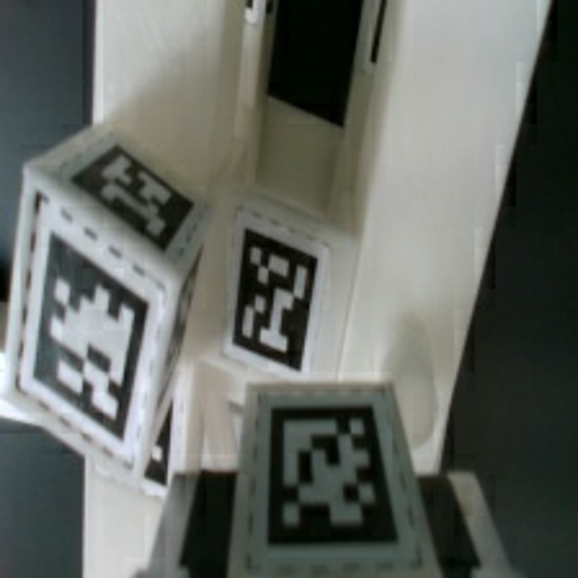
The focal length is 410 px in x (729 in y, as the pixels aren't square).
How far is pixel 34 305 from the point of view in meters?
0.080

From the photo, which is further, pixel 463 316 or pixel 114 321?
pixel 463 316

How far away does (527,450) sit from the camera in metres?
0.225

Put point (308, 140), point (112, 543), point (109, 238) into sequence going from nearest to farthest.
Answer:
point (109, 238)
point (112, 543)
point (308, 140)

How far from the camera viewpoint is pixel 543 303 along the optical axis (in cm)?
20.7

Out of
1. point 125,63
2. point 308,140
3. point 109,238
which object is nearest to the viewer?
point 109,238

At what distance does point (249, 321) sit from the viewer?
0.363ft

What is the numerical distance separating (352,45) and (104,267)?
14.1 cm

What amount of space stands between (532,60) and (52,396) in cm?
11.1

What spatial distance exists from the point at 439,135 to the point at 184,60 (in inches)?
2.40

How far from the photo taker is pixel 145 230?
82 mm

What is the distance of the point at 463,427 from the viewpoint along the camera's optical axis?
0.736 feet

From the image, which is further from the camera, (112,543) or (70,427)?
(112,543)

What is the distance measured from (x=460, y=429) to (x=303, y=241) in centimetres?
15.8

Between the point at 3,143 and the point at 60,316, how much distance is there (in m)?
0.171

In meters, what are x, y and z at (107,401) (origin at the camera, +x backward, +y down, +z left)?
(-0.084, 0.013, 0.038)

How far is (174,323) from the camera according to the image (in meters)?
0.084

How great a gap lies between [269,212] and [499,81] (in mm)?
56

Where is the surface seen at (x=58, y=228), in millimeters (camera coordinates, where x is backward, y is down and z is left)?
(-77, -6, 44)

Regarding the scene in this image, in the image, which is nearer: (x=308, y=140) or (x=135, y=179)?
(x=135, y=179)

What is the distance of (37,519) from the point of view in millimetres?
258

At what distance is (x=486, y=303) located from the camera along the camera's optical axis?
0.209m

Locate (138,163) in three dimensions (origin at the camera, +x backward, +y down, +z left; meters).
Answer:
(-0.097, -0.016, 0.037)
